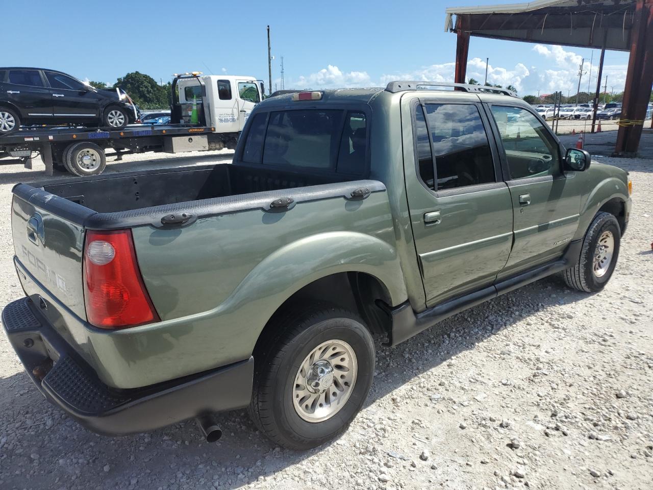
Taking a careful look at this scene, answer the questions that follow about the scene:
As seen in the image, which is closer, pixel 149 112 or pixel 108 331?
pixel 108 331

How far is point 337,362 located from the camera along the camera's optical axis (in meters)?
2.65

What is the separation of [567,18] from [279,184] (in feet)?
63.8

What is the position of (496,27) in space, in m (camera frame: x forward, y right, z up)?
(18.69, 6.57, 8.41)

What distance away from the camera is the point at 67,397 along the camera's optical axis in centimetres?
208

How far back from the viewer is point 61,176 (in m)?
14.0

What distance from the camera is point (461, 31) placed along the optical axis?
1894cm

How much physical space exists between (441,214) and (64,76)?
563 inches

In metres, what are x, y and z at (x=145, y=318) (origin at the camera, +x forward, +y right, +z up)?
(1.94, -0.73, -0.30)

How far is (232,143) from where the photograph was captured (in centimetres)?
1653

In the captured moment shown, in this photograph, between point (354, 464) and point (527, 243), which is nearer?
point (354, 464)

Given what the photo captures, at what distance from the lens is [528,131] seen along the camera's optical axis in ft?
12.4

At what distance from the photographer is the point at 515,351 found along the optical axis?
366 cm

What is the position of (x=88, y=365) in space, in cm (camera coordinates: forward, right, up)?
(224, -110, -56)

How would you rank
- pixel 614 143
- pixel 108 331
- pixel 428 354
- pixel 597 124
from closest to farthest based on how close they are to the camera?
pixel 108 331
pixel 428 354
pixel 614 143
pixel 597 124

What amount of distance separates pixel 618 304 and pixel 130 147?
13069mm

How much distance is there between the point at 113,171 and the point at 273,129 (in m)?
12.2

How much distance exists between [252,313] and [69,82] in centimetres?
1446

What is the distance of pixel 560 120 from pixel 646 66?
30191 millimetres

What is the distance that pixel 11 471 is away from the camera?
2.50m

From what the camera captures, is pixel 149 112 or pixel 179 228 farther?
pixel 149 112

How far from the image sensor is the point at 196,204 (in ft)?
6.77

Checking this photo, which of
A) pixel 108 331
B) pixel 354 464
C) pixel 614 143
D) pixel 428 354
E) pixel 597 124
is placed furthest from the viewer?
pixel 597 124
